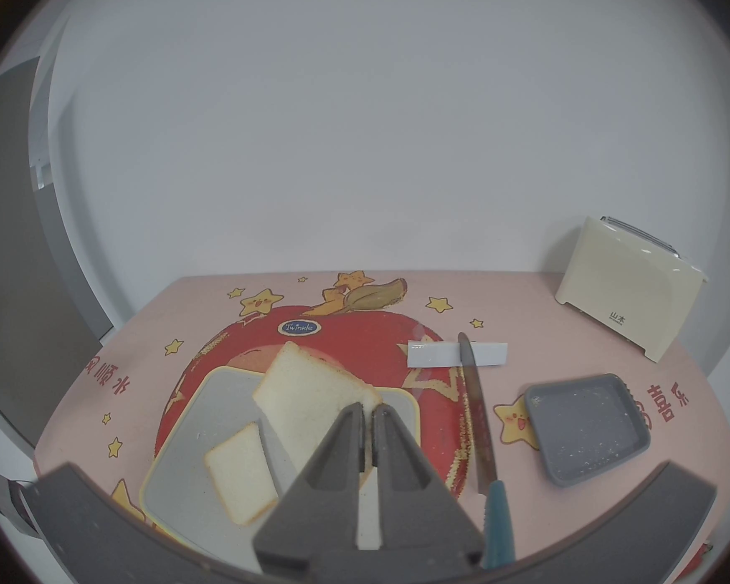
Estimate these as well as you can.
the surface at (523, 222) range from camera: 34.9 centimetres
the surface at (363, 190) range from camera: 35.9 centimetres
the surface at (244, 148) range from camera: 32.8 centimetres
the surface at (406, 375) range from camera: 23.1 centimetres
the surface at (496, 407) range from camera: 18.2 centimetres
